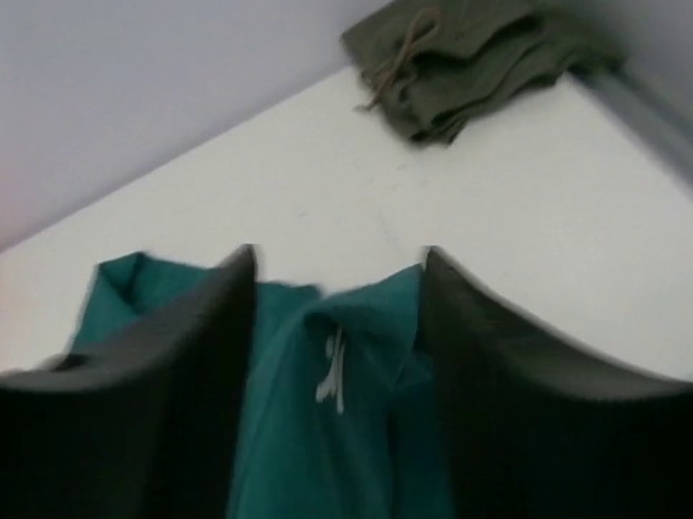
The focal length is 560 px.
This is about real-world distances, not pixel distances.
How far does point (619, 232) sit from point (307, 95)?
0.430m

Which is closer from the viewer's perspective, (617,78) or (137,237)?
(617,78)

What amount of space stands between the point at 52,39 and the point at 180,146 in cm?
19.8

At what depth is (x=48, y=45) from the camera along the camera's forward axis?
2.018ft

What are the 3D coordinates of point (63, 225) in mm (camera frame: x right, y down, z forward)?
(-389, -46, 761)

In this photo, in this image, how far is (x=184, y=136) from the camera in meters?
0.736

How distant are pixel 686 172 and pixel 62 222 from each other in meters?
0.736

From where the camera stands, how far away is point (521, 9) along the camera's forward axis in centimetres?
52.9

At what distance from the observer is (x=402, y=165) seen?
544mm

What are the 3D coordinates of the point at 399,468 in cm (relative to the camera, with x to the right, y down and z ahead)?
(3.2, 12.7, 34.9)

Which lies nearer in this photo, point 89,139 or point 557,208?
point 557,208

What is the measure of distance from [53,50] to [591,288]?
0.612 m

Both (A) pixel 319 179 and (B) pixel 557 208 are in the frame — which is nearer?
(B) pixel 557 208

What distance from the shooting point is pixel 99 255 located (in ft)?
2.215

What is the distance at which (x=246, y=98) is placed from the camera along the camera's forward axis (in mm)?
717

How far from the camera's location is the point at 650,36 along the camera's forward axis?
0.470m

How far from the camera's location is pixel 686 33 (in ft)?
1.384
